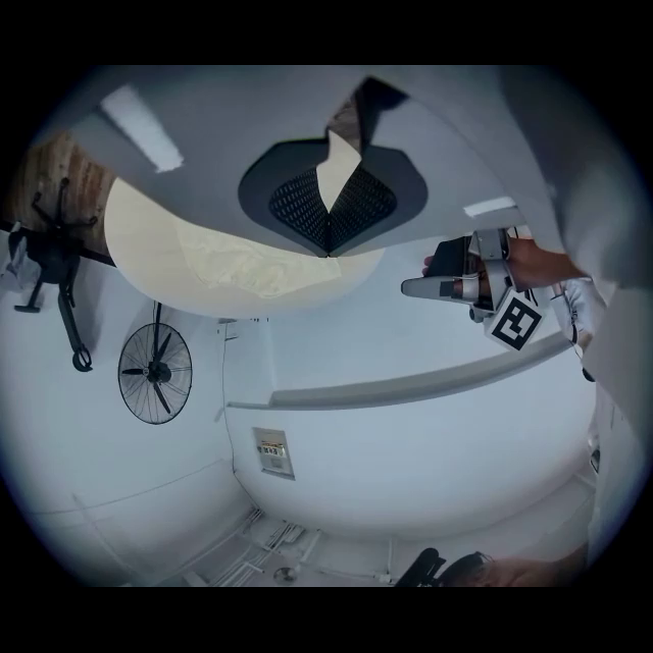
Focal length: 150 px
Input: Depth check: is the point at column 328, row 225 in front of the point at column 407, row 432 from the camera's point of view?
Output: Yes.
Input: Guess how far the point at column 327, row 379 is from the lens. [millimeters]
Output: 1282
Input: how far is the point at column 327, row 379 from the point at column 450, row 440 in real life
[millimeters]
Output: 1070
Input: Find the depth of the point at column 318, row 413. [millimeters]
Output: 1111
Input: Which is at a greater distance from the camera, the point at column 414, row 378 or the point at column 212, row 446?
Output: point at column 212, row 446
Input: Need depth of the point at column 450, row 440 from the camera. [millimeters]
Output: 759
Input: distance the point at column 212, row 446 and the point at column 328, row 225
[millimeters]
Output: 2125
